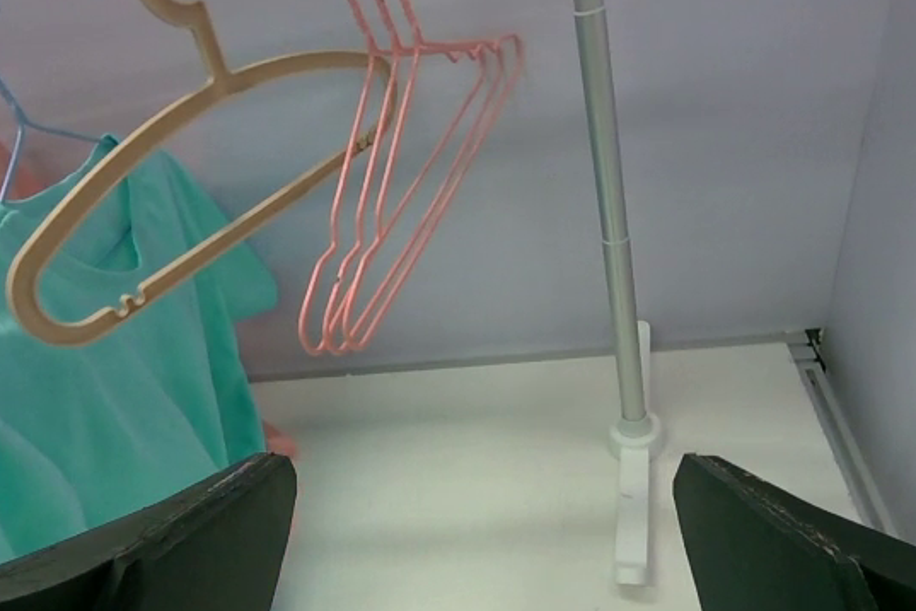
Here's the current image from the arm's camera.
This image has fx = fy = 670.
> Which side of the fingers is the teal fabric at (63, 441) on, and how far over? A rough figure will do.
left: 28 centimetres
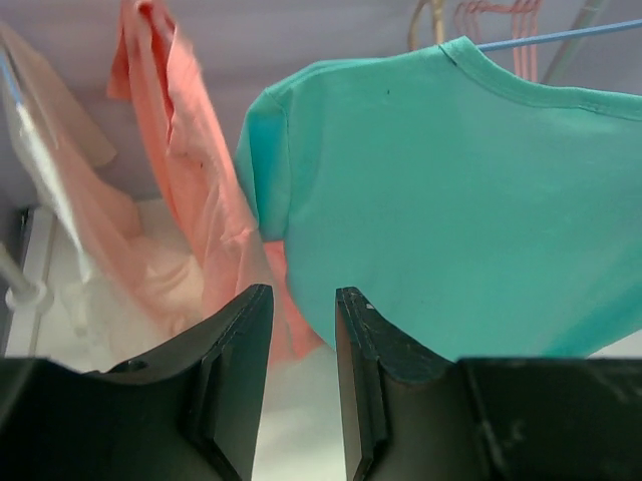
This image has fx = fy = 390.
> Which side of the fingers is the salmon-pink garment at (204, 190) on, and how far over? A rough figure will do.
left: 10 centimetres
